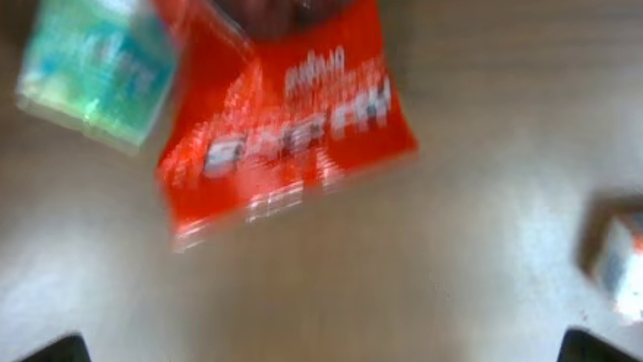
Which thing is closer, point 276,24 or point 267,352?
point 276,24

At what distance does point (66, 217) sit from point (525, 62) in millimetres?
241

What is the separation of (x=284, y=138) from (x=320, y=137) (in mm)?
14

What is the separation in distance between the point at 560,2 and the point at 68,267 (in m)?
0.281

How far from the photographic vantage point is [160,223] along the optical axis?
25.2 cm

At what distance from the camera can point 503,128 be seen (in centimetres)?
23.3

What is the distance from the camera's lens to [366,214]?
0.835 feet

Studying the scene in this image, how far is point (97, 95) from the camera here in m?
0.188

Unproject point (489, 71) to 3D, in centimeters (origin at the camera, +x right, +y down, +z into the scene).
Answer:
(7.8, -5.1, 21.9)

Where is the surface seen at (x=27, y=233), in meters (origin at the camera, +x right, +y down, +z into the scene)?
(-0.156, 0.028, 0.252)

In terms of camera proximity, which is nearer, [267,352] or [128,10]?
[128,10]

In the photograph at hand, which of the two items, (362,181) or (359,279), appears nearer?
(362,181)

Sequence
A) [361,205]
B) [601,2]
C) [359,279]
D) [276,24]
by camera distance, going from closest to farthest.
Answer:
[276,24], [601,2], [361,205], [359,279]

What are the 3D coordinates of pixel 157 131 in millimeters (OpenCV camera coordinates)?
(-78, -24, 228)

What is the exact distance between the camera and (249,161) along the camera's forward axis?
0.187 meters

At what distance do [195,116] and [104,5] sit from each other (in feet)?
0.170

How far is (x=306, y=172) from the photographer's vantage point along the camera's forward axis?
0.640 feet

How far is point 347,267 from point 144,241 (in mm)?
113

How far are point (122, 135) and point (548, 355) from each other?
0.294 m

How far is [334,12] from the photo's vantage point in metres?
0.170

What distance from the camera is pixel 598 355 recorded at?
8.0cm

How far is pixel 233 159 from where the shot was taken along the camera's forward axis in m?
0.185

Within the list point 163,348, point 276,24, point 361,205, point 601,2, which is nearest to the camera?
point 276,24
